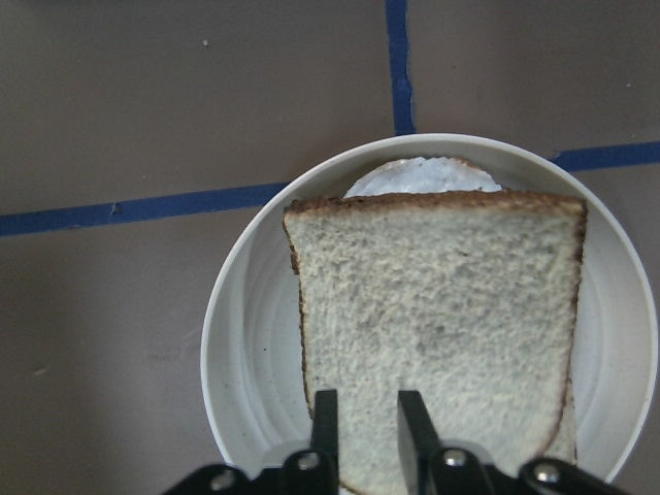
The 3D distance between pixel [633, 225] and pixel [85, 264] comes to 26 centimetres.
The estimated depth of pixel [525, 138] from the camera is 22 centimetres.
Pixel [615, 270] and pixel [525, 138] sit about 7 centimetres from each other.
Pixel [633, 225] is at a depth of 23 centimetres.
